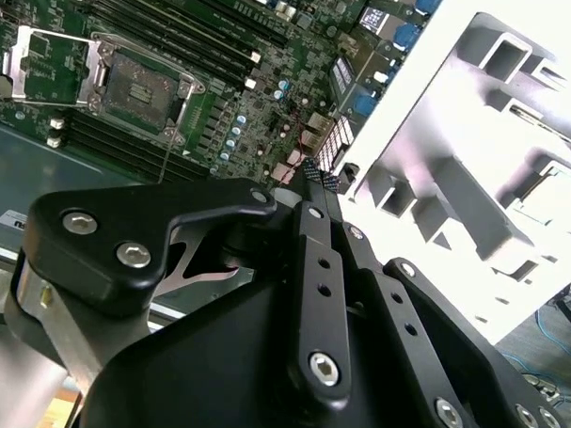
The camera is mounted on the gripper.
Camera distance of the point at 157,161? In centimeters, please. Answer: ~36.8 centimeters
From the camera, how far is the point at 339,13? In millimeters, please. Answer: ~297 millimeters
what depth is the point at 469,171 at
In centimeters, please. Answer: ~35.1 centimeters
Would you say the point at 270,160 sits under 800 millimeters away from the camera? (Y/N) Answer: Y
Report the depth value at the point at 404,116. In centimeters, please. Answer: ~19.1 centimeters
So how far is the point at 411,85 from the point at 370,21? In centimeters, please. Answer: ~15.0 centimeters
